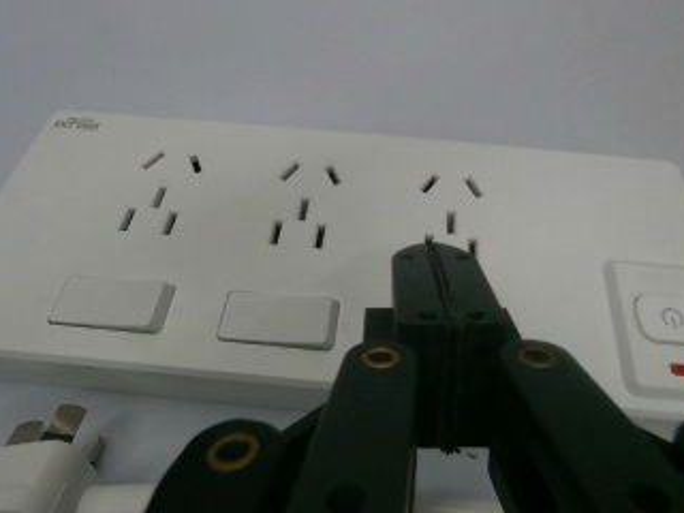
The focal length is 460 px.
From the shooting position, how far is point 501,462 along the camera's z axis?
0.072 meters

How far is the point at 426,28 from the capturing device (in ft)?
0.753

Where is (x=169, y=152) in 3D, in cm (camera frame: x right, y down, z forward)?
(-5.5, -3.4, 15.4)

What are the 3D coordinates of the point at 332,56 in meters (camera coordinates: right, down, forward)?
(-0.004, -0.095, 0.219)

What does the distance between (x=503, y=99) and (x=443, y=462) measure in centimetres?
15.5

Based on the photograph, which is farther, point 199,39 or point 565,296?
point 199,39

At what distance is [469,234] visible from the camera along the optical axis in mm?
133

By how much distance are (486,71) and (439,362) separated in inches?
7.00

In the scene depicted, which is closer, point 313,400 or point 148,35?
point 313,400

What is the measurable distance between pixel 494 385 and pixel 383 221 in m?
0.072

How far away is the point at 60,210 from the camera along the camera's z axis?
0.142 metres

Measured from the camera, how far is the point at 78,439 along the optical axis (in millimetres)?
131

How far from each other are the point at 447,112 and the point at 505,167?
0.202 feet

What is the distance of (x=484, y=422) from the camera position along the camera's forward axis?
78 millimetres

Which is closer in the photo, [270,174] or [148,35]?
[270,174]

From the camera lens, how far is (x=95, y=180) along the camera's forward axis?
148mm

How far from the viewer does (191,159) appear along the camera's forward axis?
0.153 m
